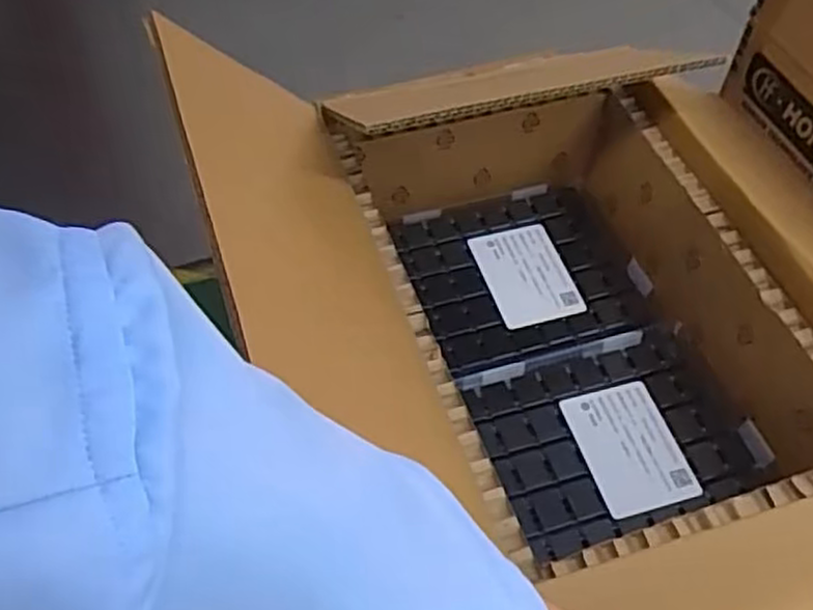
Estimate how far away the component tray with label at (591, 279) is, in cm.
65.4
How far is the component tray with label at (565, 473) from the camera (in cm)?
57.0
